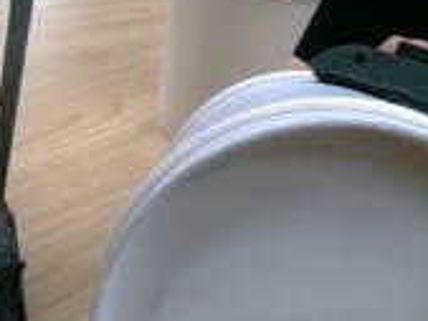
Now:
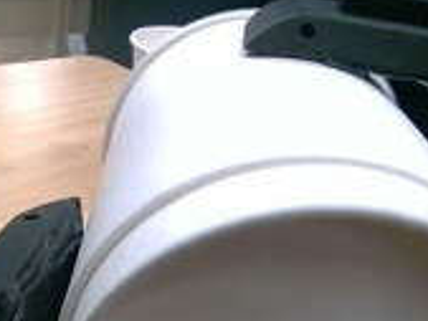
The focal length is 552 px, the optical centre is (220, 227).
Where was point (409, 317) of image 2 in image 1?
out of view
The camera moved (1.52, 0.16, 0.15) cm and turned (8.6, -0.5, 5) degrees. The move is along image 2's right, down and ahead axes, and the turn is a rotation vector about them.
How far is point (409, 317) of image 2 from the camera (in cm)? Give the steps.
Match in image 1: out of view, so can't triangulate
Estimated depth ≈ 6.9 cm
